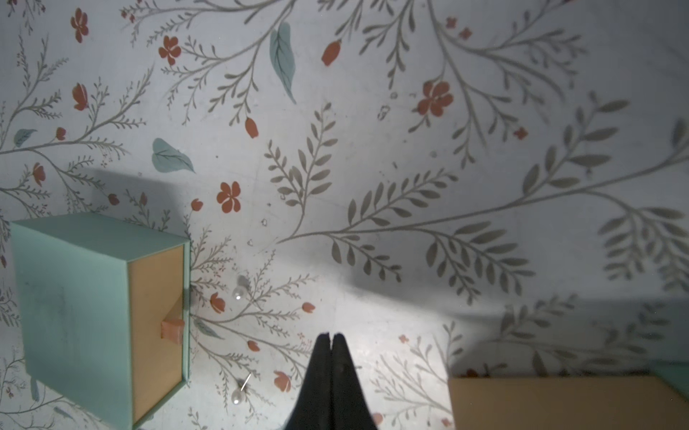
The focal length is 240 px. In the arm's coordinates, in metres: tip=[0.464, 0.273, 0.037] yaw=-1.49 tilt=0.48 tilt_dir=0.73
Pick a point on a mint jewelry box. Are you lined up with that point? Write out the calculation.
Mint jewelry box: pixel (104, 271)
Where the gripper would land: (350, 317)
Gap right in the image ~ -0.111 m
Gap up in the image ~ 0.022 m
Image right, in the arm's axes = (cos(yaw), sin(yaw)) = (cos(-1.49), sin(-1.49)) = (0.081, -0.997)
Image up, in the arm's axes = (-sin(yaw), cos(yaw)) = (0.997, 0.081)
Move = gap right * image right + gap up * image up = -0.111 * (0.081, -0.997) + 0.022 * (0.997, 0.081) = (0.013, 0.112) m
New position = tip + move = (0.464, 0.273) + (0.013, 0.112) = (0.477, 0.385) m
Length of the move = sqrt(0.013**2 + 0.112**2) = 0.113 m
Lined up (within 0.02 m)? 0.113 >= 0.02, so no
